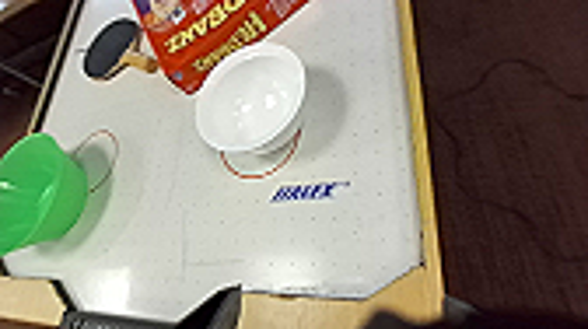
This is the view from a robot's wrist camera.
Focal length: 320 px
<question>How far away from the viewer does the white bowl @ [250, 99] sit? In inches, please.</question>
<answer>Maybe 16.8in.</answer>
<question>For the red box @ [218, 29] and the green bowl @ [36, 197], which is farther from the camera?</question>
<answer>The green bowl is more distant.</answer>
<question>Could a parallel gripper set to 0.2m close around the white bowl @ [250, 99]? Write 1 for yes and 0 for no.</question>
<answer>1</answer>
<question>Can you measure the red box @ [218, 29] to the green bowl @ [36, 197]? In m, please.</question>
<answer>It comes to 0.470m.</answer>
